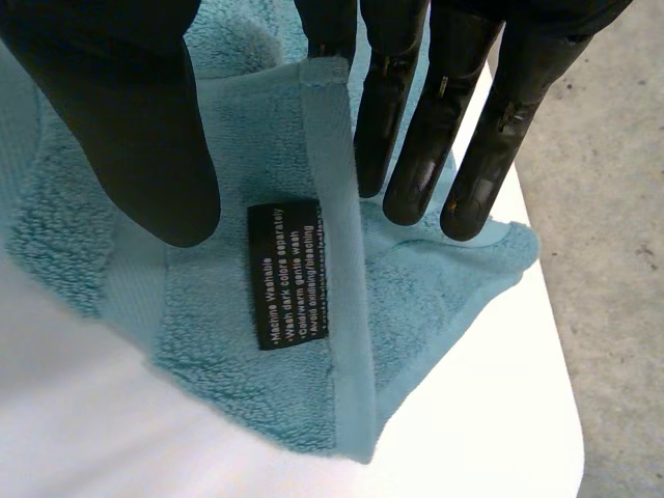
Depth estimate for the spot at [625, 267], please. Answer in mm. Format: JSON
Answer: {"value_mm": 453}
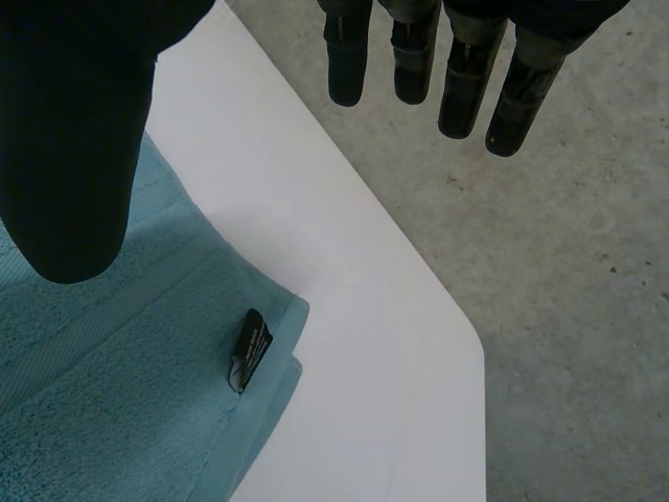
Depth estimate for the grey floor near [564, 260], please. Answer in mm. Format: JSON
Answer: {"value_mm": 580}
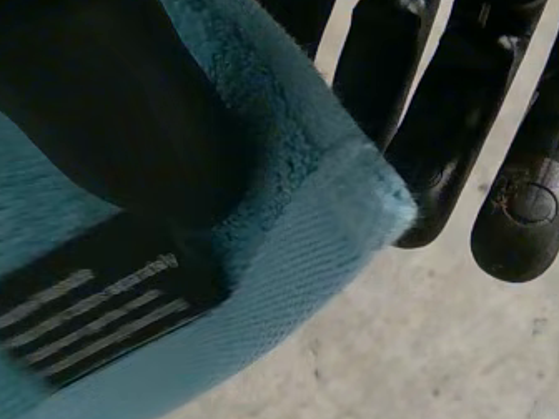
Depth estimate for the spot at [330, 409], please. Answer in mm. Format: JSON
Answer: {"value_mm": 573}
